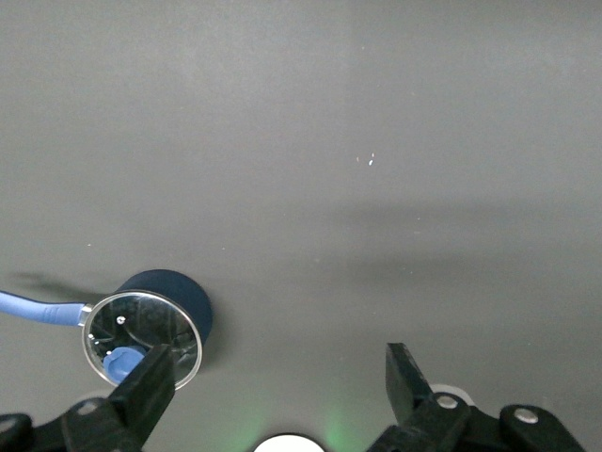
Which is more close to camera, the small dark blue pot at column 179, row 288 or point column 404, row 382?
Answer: It's point column 404, row 382.
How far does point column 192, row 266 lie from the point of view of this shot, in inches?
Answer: It's roughly 22.4 inches from the lens.
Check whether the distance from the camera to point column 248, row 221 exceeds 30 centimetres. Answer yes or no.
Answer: yes
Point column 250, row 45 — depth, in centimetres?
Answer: About 47.2 centimetres from the camera.
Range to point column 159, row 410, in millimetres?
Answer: Point column 159, row 410 sits about 136 millimetres away.
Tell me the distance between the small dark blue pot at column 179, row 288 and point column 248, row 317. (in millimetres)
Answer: ~124 millimetres
